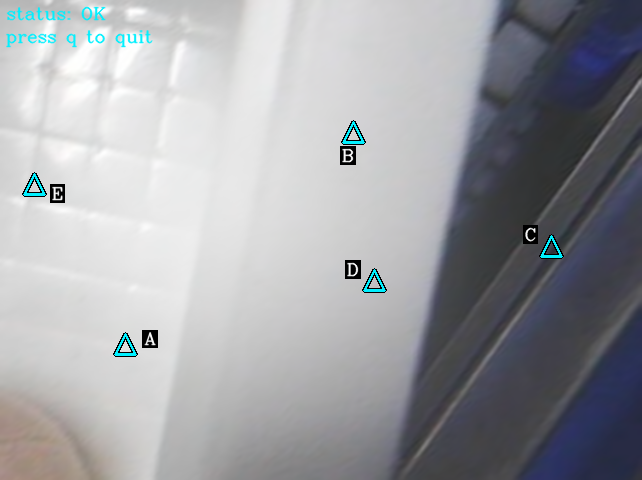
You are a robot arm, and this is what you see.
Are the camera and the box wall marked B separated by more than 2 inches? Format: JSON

{"estimate": true}

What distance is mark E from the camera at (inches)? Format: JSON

{"estimate_in": 11.6}

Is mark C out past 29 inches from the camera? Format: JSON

{"estimate": false}

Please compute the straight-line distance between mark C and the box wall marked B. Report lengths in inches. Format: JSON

{"estimate_in": 14.0}

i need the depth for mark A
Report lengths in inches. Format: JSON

{"estimate_in": 11.6}

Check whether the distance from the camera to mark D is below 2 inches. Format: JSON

{"estimate": false}

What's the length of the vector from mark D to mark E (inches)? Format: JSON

{"estimate_in": 8.9}

